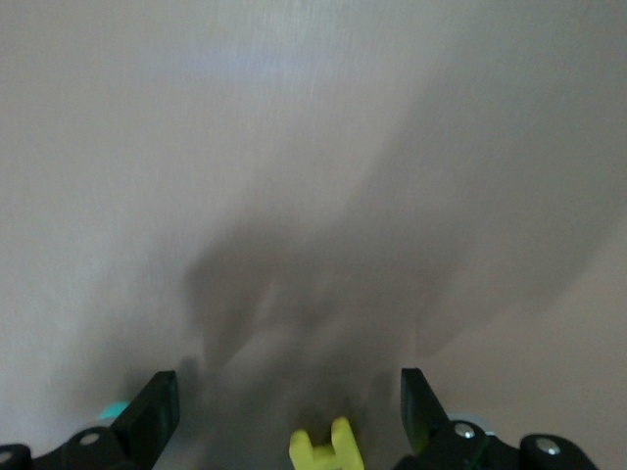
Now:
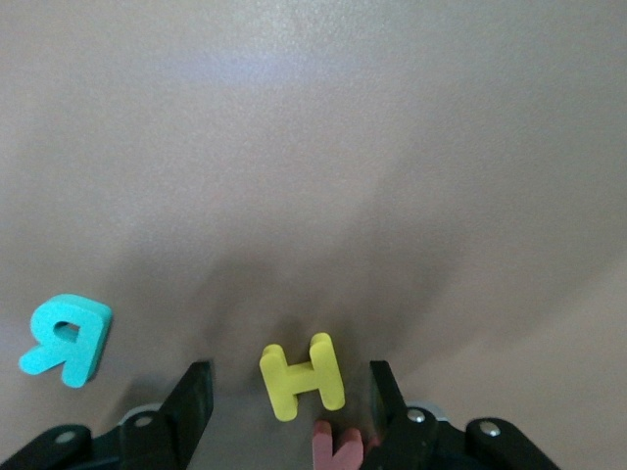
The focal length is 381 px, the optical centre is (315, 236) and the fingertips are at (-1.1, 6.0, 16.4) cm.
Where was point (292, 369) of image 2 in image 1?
[317, 454]
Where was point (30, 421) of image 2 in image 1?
out of view
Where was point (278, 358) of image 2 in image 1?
[305, 447]
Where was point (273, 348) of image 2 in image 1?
[300, 437]
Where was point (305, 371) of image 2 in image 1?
[328, 457]
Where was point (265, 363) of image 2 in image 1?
[294, 452]
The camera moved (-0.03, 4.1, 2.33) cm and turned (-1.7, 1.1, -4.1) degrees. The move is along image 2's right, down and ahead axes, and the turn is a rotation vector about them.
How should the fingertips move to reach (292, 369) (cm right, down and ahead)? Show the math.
Same point in image 1: (317, 454)
Lens distortion: small
Without the rotation = (317, 454) rotated by (1.7, -1.1, 4.1) degrees = (295, 439)
Parallax in y = 439 − 369 = 70 px
Pixels from centre = 439 − 236 = 203 px
Depth = (focal length × move down − pixels from centre × move ahead) / parallax = (381 × 4.1 − 203 × 2.33) / 70 = (1562.1 − 472.99) / 70 = 1089.11 / 70 = 15.6 cm
Right of the camera = (x − centre x) × depth / focal length = (292 − 315) × 15.6 / 381 = -0.9 cm
Down from the camera = (y − centre y) × depth / focal length = (369 − 236) × 15.6 / 381 = 5.4 cm
Offset = (right, down, depth) − fingertips = (-0.9, 5.4, 15.6) − (-1.1, 6.0, 16.4) = (0.2, -0.6, -0.8) cm
Would the fingertips close on that exact spot? yes
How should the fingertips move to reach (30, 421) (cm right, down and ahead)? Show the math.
Same point in image 1: out of view, so can't triangulate
Depth ≈ 16.2 cm
Right of the camera ≈ -12.3 cm
Down from the camera ≈ 8.0 cm
Offset = (right, down, depth) − fingertips = (-12.3, 8.0, 16.2) − (-1.1, 6.0, 16.4) = (-11.2, 2.0, -0.2) cm
Would the fingertips close on that exact spot? no
